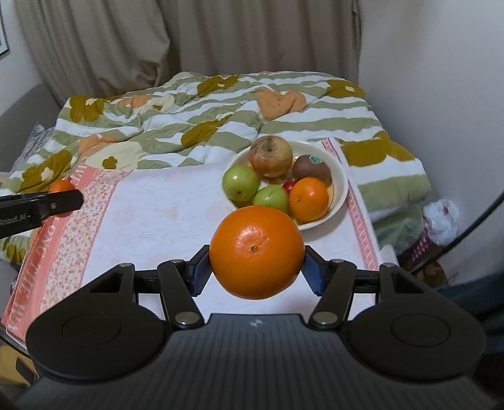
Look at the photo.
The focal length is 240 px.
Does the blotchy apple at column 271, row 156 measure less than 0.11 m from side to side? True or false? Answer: True
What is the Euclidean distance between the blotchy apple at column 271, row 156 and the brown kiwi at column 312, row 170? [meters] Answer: About 0.070 m
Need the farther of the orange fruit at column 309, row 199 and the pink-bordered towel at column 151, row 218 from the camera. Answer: The pink-bordered towel
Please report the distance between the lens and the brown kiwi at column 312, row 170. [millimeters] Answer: About 371 mm
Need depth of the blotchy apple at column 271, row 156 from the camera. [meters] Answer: About 0.371 m
